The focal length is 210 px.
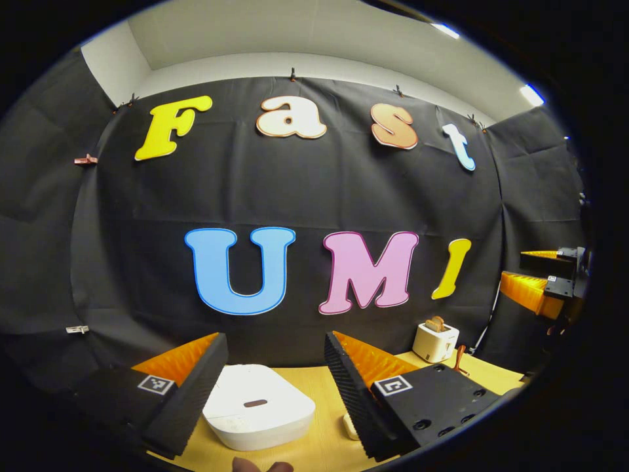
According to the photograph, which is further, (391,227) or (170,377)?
(391,227)

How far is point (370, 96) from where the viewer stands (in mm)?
717

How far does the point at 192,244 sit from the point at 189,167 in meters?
0.287

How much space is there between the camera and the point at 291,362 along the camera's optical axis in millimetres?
678

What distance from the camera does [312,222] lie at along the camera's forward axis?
62.6 cm

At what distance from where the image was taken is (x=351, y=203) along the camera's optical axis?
65.1cm

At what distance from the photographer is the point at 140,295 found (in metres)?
0.514

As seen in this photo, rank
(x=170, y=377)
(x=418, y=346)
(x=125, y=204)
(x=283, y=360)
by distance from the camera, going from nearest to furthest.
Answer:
(x=170, y=377) → (x=125, y=204) → (x=283, y=360) → (x=418, y=346)

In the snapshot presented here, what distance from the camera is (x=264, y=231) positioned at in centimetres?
59.5

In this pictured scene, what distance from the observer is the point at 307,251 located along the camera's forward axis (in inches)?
24.56

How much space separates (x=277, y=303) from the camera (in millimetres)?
613

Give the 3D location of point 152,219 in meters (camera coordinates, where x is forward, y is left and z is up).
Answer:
(0.517, 0.507, 0.062)

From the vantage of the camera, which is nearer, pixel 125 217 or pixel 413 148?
pixel 125 217

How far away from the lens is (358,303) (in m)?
0.676

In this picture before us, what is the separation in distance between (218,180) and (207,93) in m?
0.476

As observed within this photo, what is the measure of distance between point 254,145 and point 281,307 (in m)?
0.595

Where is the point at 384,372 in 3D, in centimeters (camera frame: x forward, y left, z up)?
(7.8, -3.8, -7.4)

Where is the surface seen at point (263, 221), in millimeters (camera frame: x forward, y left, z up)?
(596, 148, 49)

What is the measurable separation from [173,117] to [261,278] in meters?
0.755

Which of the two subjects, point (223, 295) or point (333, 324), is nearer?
point (223, 295)

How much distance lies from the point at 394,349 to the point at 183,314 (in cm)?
87.5

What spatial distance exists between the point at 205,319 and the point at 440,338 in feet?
2.890

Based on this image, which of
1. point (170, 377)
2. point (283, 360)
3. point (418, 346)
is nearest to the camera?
point (170, 377)
